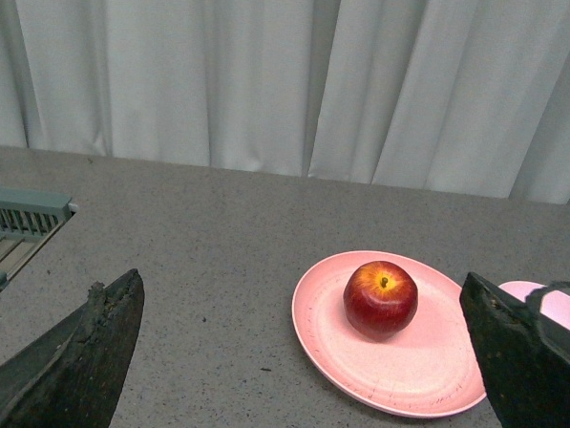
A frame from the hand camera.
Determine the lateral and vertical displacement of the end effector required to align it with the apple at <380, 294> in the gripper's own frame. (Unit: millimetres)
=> Right by 112 mm, down by 205 mm.
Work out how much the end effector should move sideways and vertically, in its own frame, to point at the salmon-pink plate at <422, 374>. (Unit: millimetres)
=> Right by 156 mm, down by 278 mm.
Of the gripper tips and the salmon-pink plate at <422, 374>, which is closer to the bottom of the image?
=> The salmon-pink plate at <422, 374>.
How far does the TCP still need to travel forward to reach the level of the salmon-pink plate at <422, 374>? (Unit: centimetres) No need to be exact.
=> 18 cm.
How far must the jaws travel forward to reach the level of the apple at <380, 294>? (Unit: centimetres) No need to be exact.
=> 22 cm.
